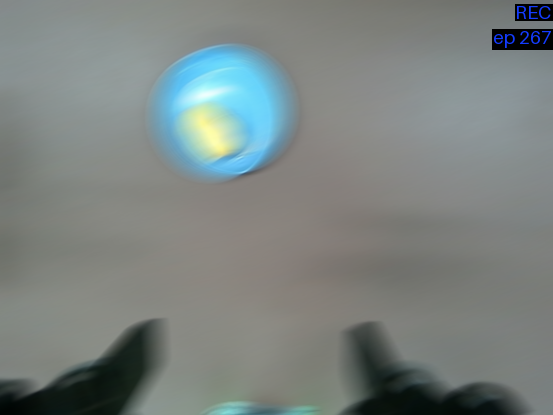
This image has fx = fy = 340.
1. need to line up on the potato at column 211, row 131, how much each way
8.8 centimeters left, then 13.6 centimeters up.
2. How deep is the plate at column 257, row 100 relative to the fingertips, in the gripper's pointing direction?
About 40.2 centimeters.
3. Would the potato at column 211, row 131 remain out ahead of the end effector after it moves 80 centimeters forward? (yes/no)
No.
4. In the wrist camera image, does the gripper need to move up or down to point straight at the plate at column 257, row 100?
Up.
